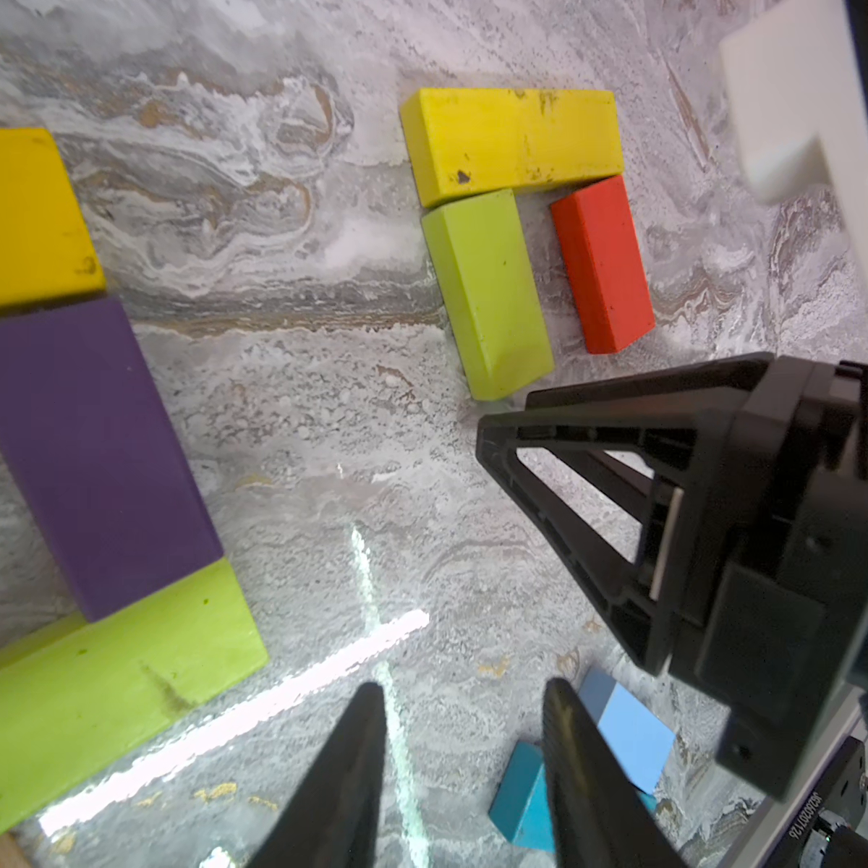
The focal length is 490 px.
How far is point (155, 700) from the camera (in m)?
0.112
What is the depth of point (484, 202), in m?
0.156
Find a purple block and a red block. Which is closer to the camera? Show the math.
Purple block: at (53, 372), depth ≈ 9.8 cm
Red block: at (594, 221), depth ≈ 18.5 cm
Depths: 9.8 < 18.5
Answer: purple block
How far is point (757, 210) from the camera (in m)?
0.281
